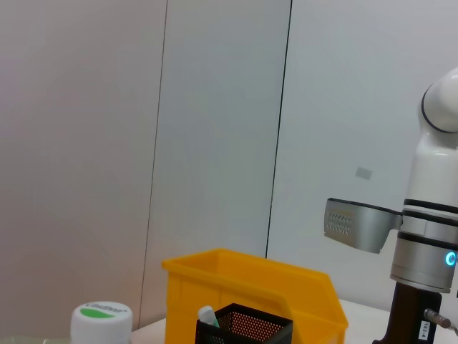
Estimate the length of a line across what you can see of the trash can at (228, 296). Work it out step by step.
Actual size: about 22.7 cm
Opposite edges: (167, 296), (337, 296)
Size in the image = 337 - 167 = 170 px
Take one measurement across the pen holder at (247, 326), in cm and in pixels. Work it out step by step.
Actual size: about 9.7 cm
Opposite edges: (196, 323), (292, 323)
Size in the image = 292 - 196 = 96 px
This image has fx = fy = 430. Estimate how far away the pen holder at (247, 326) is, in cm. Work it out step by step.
Depth = focal length * actual size / size in the image = 430 * 9.7 / 96 = 43.4 cm
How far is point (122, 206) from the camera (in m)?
0.608
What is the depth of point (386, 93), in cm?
86.8
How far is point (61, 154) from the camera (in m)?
0.517
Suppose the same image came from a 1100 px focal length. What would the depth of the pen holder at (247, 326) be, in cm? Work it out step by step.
Depth = focal length * actual size / size in the image = 1100 * 9.7 / 96 = 111.1 cm
